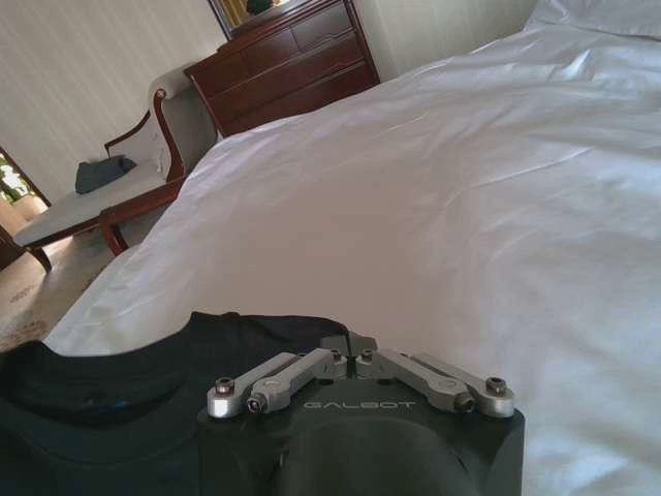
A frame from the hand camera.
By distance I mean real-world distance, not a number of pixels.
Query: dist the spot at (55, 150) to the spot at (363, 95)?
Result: It's about 345.8 cm.
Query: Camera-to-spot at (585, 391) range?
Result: Depth: 27.1 cm.
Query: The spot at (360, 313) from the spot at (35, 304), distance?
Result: My estimate is 319.7 cm.
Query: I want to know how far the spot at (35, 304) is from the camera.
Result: Estimated at 282.3 cm.
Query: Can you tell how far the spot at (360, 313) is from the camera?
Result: 41.8 cm.
